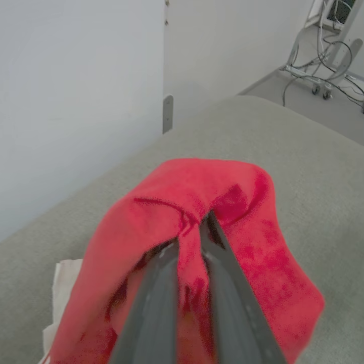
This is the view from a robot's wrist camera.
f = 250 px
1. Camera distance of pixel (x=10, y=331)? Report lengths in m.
Around 0.227 m.
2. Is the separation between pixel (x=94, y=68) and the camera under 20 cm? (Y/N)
N.
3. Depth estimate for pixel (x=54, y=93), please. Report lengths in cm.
35.3 cm.
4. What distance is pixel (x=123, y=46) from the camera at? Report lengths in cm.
About 38.8 cm from the camera.
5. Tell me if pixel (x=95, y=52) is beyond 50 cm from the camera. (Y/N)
N.
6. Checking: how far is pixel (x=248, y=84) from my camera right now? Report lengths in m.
It's 0.888 m away.
